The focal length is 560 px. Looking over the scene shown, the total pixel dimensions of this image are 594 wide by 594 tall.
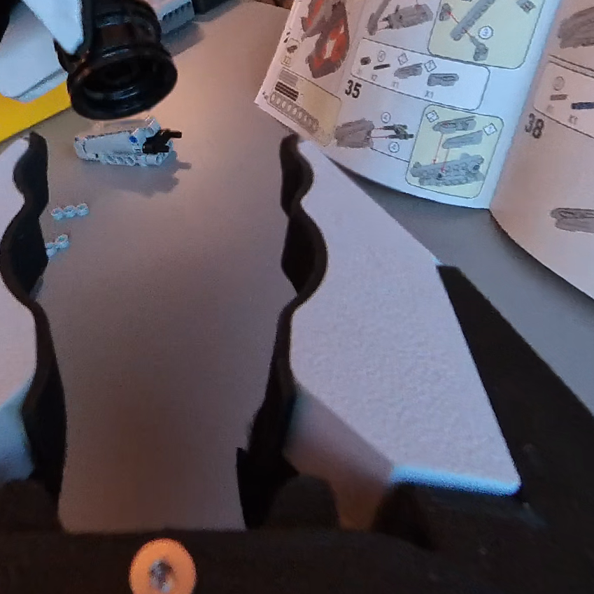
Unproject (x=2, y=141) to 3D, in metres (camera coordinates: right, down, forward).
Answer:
(-0.231, -0.120, 0.387)

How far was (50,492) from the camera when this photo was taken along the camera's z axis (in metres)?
0.189

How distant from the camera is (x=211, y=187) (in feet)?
1.006

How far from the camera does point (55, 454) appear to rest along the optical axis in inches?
7.80

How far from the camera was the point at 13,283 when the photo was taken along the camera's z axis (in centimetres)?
8.3

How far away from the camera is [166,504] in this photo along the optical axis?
190 millimetres

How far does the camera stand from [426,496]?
0.071 metres

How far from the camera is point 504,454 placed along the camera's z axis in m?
0.076

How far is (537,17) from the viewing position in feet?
0.721

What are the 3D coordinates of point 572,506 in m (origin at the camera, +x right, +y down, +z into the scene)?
(0.027, 0.020, 0.072)

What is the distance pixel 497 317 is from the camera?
0.092 meters
